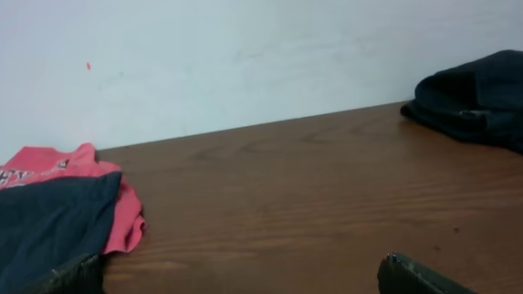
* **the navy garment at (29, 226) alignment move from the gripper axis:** Left by 0.249 metres, then down by 0.144 metres.
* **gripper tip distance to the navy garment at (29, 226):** 0.353 metres.
